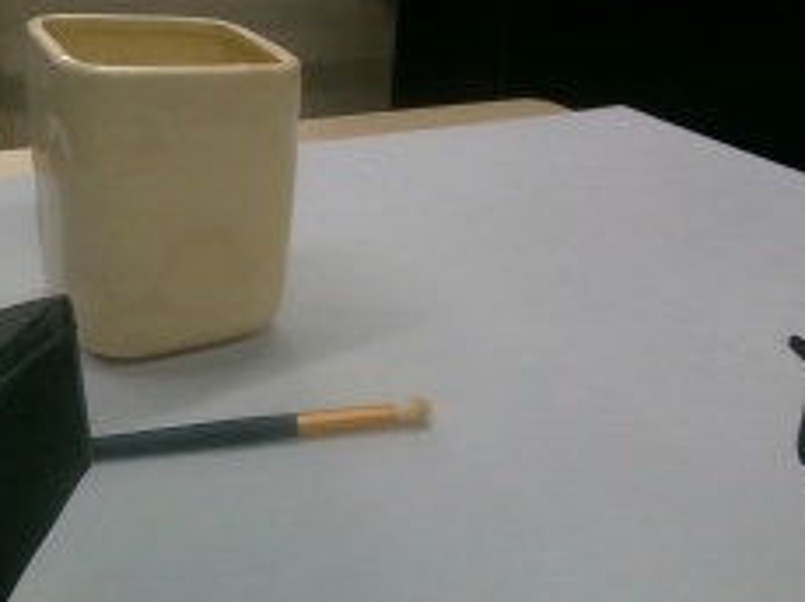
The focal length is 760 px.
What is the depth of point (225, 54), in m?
0.306
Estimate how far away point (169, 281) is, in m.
0.266
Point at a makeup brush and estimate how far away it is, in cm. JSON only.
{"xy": [334, 421], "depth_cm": 26.0}
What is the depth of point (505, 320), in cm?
34.4
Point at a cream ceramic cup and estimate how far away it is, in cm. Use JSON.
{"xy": [162, 92], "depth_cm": 23.3}
